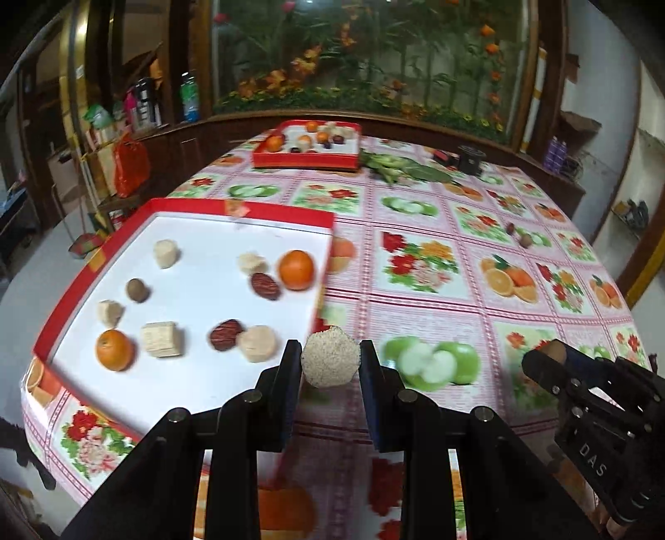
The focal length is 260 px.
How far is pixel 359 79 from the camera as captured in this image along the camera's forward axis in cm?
102.0

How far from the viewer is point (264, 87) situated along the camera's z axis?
1031 millimetres

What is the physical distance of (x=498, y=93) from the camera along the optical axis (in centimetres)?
91.6

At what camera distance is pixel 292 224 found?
0.29 meters

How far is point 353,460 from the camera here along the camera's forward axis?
0.430 ft

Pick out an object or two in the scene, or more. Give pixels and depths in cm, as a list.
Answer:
- pale rough round fruit (331, 362): 11.2 cm
- red-rimmed white tray (249, 214): 28.8 cm

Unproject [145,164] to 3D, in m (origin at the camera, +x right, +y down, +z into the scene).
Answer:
(-1.026, -0.651, 1.049)

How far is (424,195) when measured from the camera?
1.273ft

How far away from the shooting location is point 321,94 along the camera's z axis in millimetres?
1087

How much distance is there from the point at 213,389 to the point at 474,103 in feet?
5.37

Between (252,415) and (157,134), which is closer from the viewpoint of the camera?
(252,415)

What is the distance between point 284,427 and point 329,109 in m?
1.41

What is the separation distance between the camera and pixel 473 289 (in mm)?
242

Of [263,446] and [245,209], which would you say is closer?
[263,446]

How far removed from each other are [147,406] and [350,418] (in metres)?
0.15

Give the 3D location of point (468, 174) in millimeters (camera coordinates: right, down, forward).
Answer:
(331, -255, 512)

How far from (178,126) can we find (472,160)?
1.46 m

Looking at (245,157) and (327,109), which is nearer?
(245,157)
